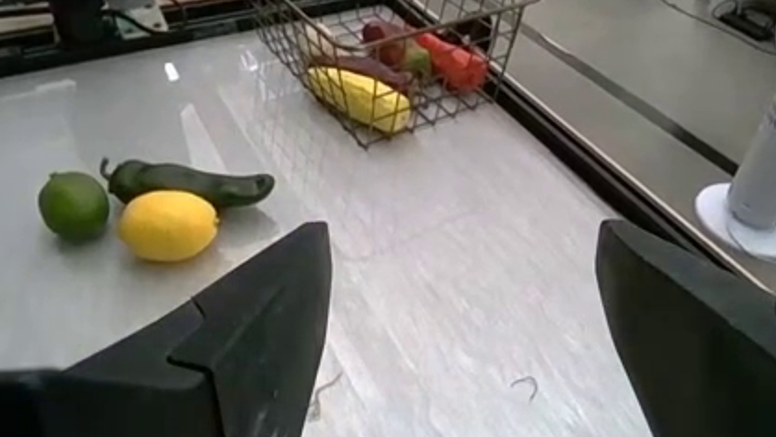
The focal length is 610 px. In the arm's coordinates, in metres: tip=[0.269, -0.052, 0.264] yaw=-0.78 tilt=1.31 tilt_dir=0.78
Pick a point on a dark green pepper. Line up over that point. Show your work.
Dark green pepper: pixel (189, 184)
Where the gripper would land: below the picture
Gap right in the picture ≈ -0.178 m
Gap up in the picture ≈ 0.285 m
Picture right, in the arm's axes = (cos(yaw), sin(yaw)) = (cos(-0.78), sin(-0.78)) = (0.711, -0.703)
Picture up, in the arm's axes = (-sin(yaw), cos(yaw)) = (0.703, 0.711)
Move = gap right * picture right + gap up * picture up = -0.178 * (0.711, -0.703) + 0.285 * (0.703, 0.711) = (0.074, 0.328) m
New position = tip + move = (0.269, -0.052) + (0.074, 0.328) = (0.343, 0.276) m
Length of the move = sqrt(0.074^2 + 0.328^2) = 0.336 m
Lined up before the move (within 0.02 m)? 0.336 >= 0.02, so no
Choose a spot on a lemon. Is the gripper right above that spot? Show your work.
Lemon: pixel (165, 228)
Where the gripper would land: below the picture
Gap right in the picture ≈ -0.179 m
Gap up in the picture ≈ 0.232 m
Picture right, in the arm's axes = (cos(yaw), sin(yaw)) = (cos(-0.78), sin(-0.78)) = (0.711, -0.703)
Picture up, in the arm's axes = (-sin(yaw), cos(yaw)) = (0.703, 0.711)
Move = gap right * picture right + gap up * picture up = -0.179 * (0.711, -0.703) + 0.232 * (0.703, 0.711) = (0.036, 0.291) m
New position = tip + move = (0.269, -0.052) + (0.036, 0.291) = (0.305, 0.239) m
Length of the move = sqrt(0.036^2 + 0.291^2) = 0.293 m
Lined up (within 0.02 m)? 0.293 >= 0.02, so no
